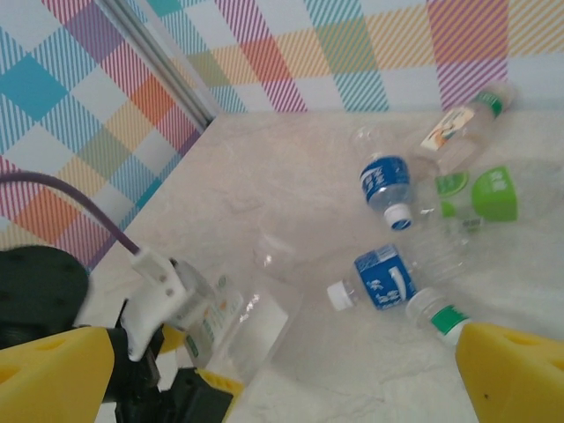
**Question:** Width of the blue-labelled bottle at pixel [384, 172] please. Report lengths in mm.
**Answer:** 59 mm.

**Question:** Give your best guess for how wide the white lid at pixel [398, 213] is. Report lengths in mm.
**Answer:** 30 mm.

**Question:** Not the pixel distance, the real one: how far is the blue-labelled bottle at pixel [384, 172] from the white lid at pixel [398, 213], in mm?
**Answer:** 56 mm.

